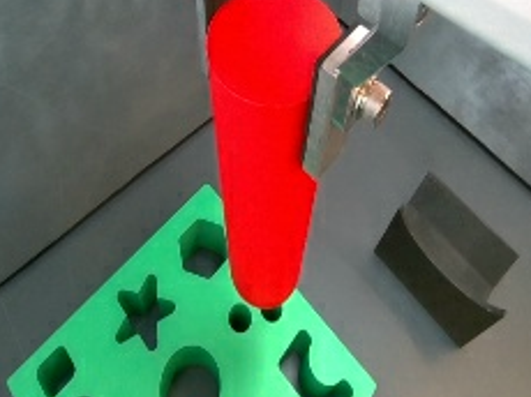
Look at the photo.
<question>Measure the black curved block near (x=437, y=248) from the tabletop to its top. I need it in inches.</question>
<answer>2.5</answer>
